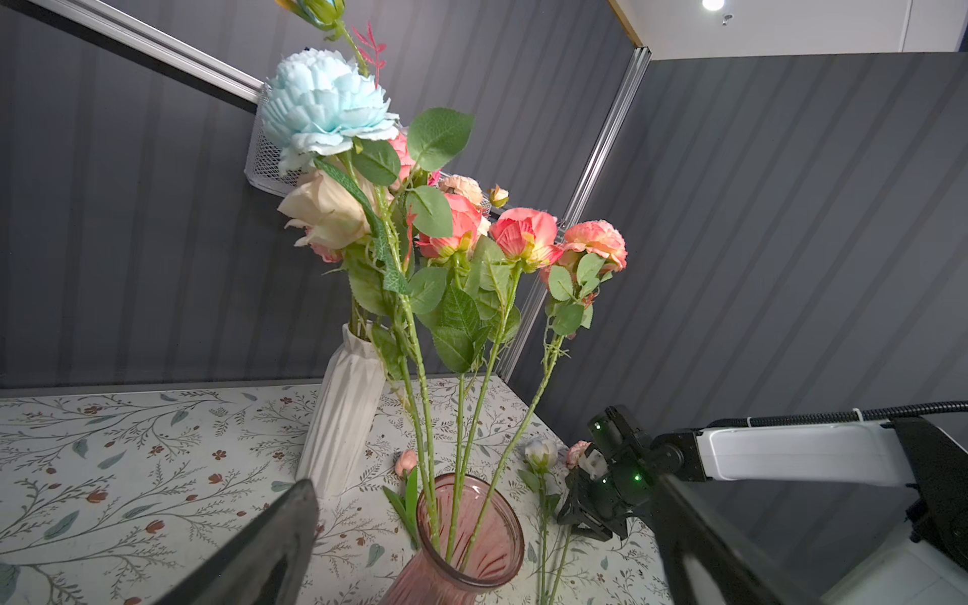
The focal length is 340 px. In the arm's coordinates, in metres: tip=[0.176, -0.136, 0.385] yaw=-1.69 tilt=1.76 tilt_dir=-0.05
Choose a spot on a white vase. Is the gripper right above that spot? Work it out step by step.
White vase: pixel (351, 389)
Where the gripper would land: below the picture
Offset right in the picture ≈ -0.106 m
Offset up in the picture ≈ 0.328 m
Picture right, in the arm's axes = (cos(yaw), sin(yaw)) = (cos(-1.69), sin(-1.69)) = (-0.119, -0.993)
Picture up, in the arm's axes = (-sin(yaw), cos(yaw)) = (0.993, -0.119)
Move = offset right × picture right + offset up × picture up = -0.106 × (-0.119, -0.993) + 0.328 × (0.993, -0.119) = (0.338, 0.066) m
New position = tip + move = (0.176, -0.136) + (0.338, 0.066) = (0.514, -0.070) m
Length of the move = √(0.338² + 0.066²) = 0.344 m
Lined up (within 0.02 m)? 0.344 ≥ 0.02, so no
